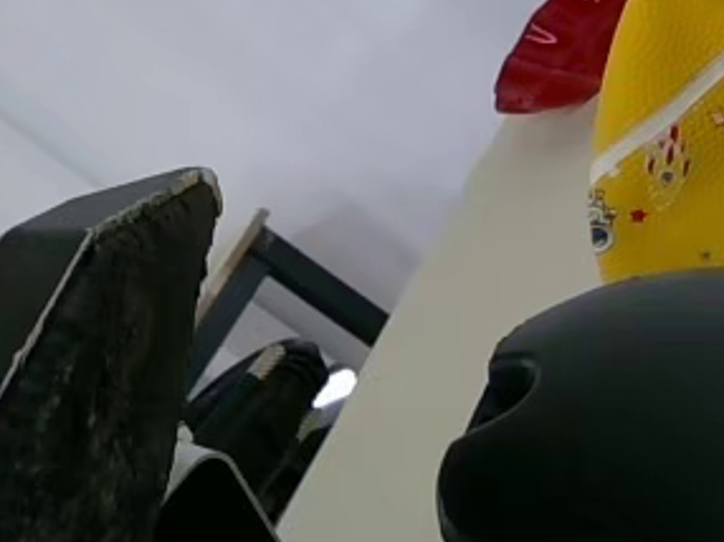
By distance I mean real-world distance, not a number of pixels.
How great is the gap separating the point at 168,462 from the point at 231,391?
0.10 meters

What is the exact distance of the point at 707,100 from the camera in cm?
26.3

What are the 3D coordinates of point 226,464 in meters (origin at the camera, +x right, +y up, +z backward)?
(-0.022, -0.032, -0.174)

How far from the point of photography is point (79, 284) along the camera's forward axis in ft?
0.24

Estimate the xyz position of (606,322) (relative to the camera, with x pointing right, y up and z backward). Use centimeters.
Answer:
(2.1, -0.4, -8.5)

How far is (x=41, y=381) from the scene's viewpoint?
6.8 centimetres

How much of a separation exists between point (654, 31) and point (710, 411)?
21.2 centimetres

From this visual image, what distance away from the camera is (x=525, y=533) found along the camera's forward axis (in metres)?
0.07

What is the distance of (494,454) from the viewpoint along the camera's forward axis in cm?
7.9

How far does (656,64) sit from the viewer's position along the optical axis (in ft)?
0.87

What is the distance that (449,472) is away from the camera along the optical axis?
0.272 ft

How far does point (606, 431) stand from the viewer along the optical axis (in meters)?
0.08

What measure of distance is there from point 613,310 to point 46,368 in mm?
47

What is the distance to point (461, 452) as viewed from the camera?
82 mm

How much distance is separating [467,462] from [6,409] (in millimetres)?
35

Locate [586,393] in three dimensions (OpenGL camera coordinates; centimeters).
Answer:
(1.8, -1.0, -7.9)
